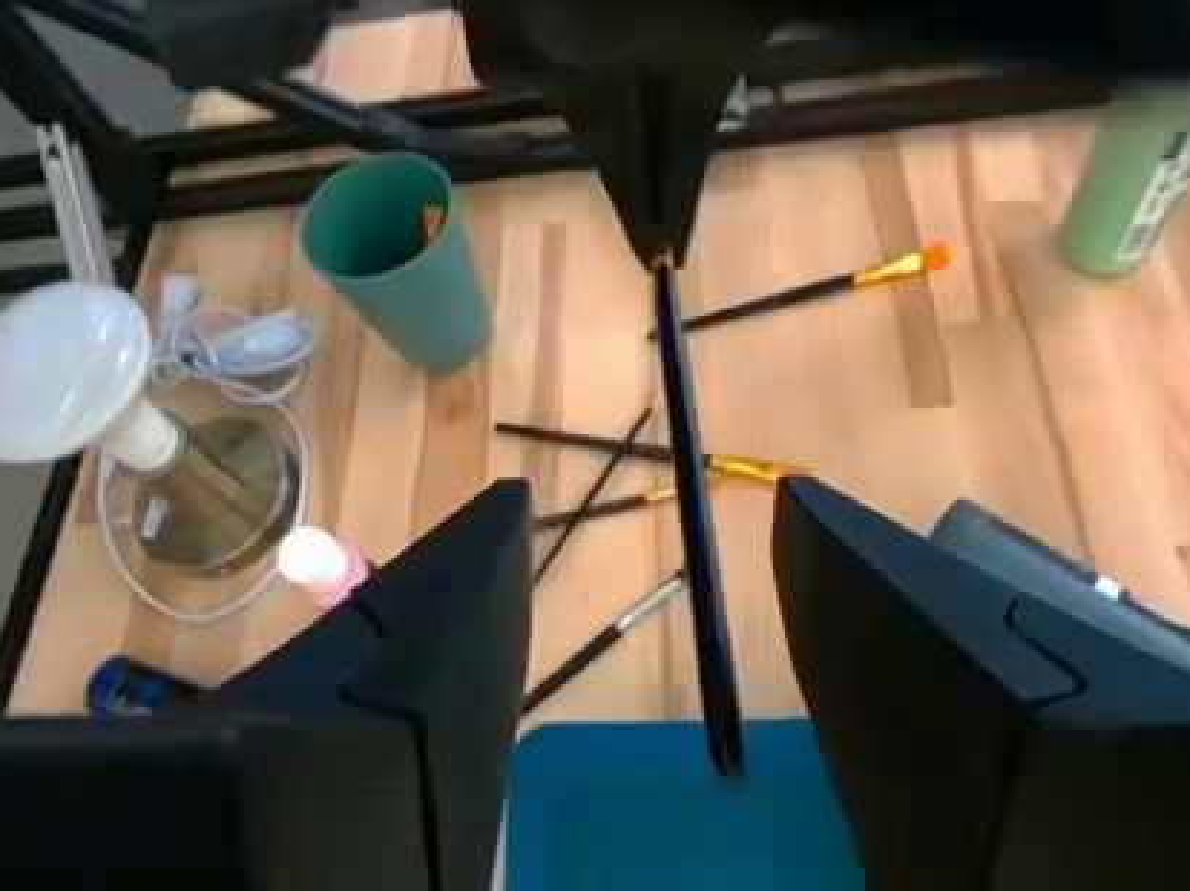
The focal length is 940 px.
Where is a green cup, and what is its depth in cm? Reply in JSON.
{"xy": [400, 274], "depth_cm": 49.3}
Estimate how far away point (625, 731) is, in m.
0.405
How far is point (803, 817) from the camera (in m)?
0.424
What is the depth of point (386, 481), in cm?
55.5
